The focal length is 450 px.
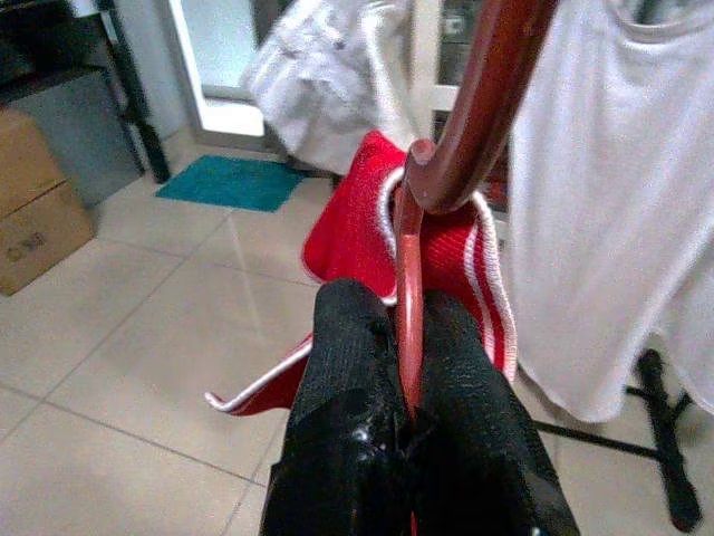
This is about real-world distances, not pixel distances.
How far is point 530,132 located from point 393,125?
294 mm

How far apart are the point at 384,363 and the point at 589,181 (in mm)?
659

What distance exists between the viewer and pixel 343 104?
561 millimetres

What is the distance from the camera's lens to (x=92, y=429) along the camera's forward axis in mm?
970

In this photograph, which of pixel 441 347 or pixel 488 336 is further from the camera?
pixel 488 336

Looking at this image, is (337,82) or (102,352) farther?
(102,352)

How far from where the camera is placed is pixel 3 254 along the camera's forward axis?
1.28 meters

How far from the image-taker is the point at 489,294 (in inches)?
3.76

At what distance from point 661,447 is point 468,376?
105.5 centimetres

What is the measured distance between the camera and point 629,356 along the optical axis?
0.67 meters

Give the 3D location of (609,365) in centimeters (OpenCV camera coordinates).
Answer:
(39.3, 15.9, 70.1)

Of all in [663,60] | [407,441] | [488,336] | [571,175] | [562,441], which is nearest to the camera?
[407,441]

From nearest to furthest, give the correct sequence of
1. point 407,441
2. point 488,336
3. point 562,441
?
point 407,441
point 488,336
point 562,441

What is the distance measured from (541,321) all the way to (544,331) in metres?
0.02

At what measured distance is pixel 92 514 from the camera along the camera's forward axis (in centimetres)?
83.9

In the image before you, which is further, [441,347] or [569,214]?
[569,214]

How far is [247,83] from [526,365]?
703 millimetres

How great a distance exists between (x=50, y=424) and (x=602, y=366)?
1.11 metres

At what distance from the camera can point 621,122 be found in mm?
558

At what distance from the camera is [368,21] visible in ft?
1.60

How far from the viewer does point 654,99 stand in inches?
20.37

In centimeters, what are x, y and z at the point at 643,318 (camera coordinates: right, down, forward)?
(39.9, 7.6, 62.7)

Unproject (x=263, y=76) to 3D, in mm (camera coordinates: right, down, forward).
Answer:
(-125, -249, 600)
